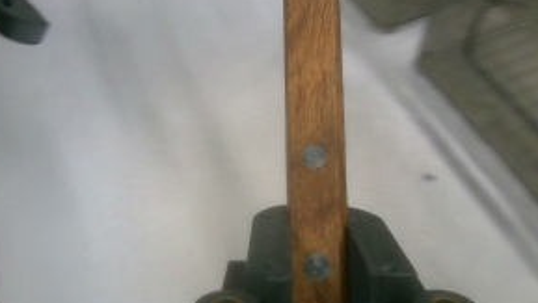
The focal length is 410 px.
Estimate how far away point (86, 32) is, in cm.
25.2
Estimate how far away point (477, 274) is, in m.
0.175
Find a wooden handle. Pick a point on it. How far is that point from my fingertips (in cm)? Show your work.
Where the fingertips would meet: pixel (310, 235), depth: about 11.2 cm
Wooden handle: pixel (313, 49), depth: about 9.2 cm
Ahead = object depth - fingertip depth = 9.2 - 11.2 = -2.0 cm
Right of the fingertips: about -0.1 cm
Down from the fingertips: about -4.4 cm
Distance = sqrt(ahead^2 + right^2 + down^2) = sqrt((-2.0)^2 + (-0.1)^2 + (-4.4)^2) = 4.8 cm
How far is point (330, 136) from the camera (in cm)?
8.9
